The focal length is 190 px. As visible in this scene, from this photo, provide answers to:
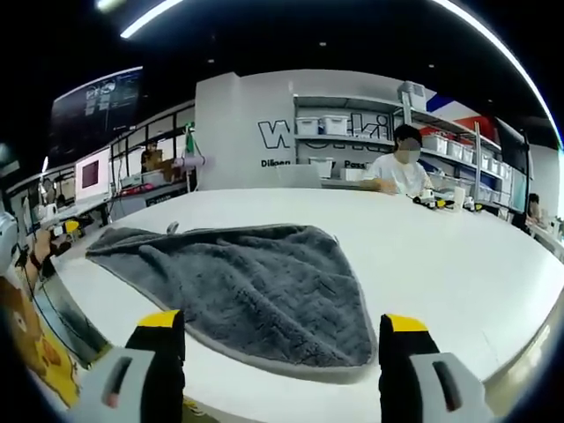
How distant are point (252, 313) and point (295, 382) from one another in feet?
0.305

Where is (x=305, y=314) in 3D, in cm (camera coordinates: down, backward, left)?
(10.0, -19.5, -2.5)

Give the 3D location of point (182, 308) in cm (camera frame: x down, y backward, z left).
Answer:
(10.2, -19.1, 12.5)

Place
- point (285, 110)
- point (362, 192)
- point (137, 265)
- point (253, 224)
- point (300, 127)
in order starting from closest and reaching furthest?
point (137, 265) < point (253, 224) < point (362, 192) < point (300, 127) < point (285, 110)

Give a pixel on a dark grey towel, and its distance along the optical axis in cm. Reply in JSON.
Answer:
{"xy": [255, 286], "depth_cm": 24.3}

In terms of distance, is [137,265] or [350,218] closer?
[137,265]

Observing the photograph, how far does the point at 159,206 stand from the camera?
0.882 m

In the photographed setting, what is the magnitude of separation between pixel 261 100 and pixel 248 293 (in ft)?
9.984

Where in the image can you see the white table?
(458, 256)

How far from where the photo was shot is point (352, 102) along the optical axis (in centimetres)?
193.8

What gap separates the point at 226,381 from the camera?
120 millimetres

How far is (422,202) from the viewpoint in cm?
78.1

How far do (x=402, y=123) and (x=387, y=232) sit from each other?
111.23 inches

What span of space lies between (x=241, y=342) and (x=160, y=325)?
0.108m

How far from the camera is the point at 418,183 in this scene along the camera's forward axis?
3.691 feet

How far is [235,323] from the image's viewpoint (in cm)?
18.2

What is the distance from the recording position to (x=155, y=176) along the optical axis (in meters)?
2.388

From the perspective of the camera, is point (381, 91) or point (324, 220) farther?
point (381, 91)

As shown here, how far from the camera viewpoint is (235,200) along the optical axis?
90.4 centimetres
